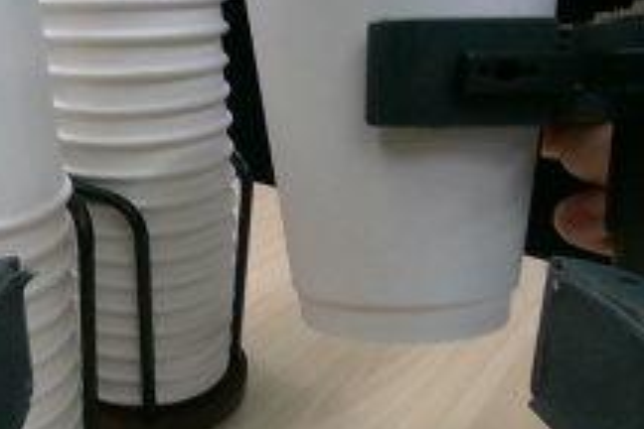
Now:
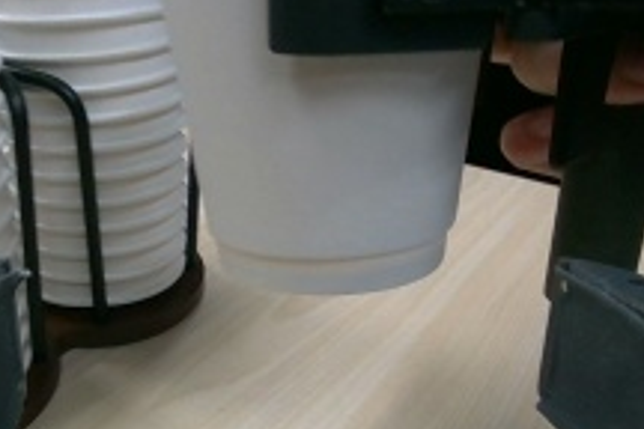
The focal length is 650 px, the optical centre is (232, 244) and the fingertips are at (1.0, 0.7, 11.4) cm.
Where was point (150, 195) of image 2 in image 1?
[198, 301]
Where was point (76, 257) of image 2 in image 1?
[129, 359]
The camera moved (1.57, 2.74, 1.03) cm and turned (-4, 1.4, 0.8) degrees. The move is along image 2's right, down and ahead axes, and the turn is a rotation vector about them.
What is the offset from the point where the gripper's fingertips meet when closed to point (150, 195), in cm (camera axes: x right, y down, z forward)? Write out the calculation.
Match in image 1: (198, 301)
Lens distortion: small
Without the rotation = (198, 301) rotated by (4, -1.4, -0.8) degrees = (183, 256)
Shift in y = 256 - 195 = 61 px
Pixels from centre = 256 - 244 = 12 px
Depth = (focal length * move down - pixels from centre * move ahead) / shift = (650 * 2.74 - 12 * 1.03) / 61 = (1781 - 12.36) / 61 = 1768.64 / 61 = 29.0 cm
Right of the camera = (x - centre x) * depth / focal length = (150 - 232) * 29.0 / 650 = -3.7 cm
Down from the camera = (y - centre y) * depth / focal length = (195 - 244) * 29.0 / 650 = -2.2 cm
From the fingertips = (right, down, depth) - fingertips = (-3.7, -2.2, 29.0) - (1.0, 0.7, 11.4) = (-4.7, -2.9, 17.6) cm
Between the fingers? no
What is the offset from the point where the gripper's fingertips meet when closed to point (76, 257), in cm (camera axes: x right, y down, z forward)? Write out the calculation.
Match in image 1: (129, 359)
Lens distortion: small
Without the rotation = (129, 359) rotated by (4, -1.4, -0.8) degrees = (115, 315)
Shift in y = 315 - 257 = 58 px
Pixels from centre = 315 - 244 = 71 px
Depth = (focal length * move down - pixels from centre * move ahead) / shift = (650 * 2.74 - 71 * 1.03) / 58 = (1781 - 73.13) / 58 = 1707.87 / 58 = 29.4 cm
Right of the camera = (x - centre x) * depth / focal length = (76 - 232) * 29.4 / 650 = -7.1 cm
Down from the camera = (y - centre y) * depth / focal length = (257 - 244) * 29.4 / 650 = 0.6 cm
From the fingertips = (right, down, depth) - fingertips = (-7.1, 0.6, 29.4) - (1.0, 0.7, 11.4) = (-8.1, -0.1, 18.0) cm
Between the fingers? no
